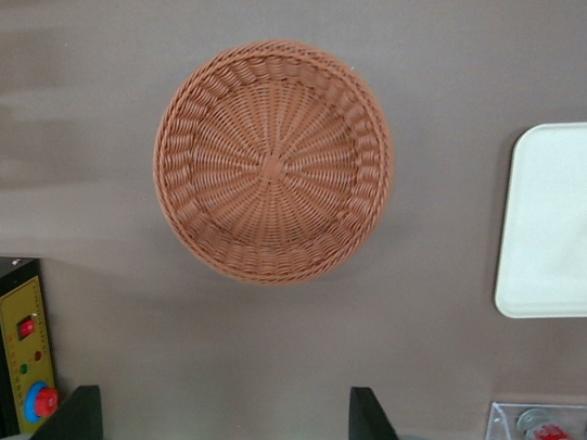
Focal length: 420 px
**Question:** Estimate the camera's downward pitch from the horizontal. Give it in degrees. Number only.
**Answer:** 78

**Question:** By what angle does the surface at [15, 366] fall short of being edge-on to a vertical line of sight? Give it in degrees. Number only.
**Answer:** 0

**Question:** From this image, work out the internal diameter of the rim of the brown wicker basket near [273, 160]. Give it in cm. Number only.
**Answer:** 27

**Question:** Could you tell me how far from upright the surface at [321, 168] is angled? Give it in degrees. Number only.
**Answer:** 88

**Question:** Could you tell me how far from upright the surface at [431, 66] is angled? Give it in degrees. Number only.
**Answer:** 90

